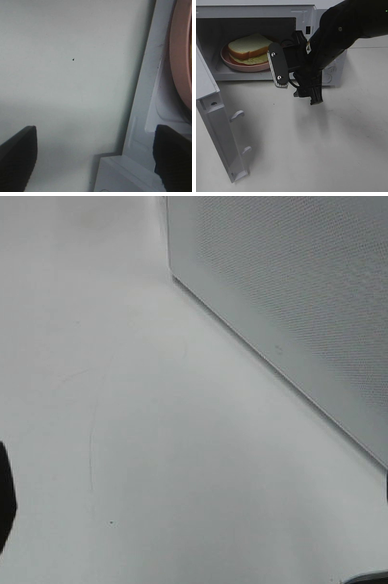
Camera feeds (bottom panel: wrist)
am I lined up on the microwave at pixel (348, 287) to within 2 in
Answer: no
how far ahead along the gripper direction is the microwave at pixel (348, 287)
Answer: Around 21.7 cm to go.
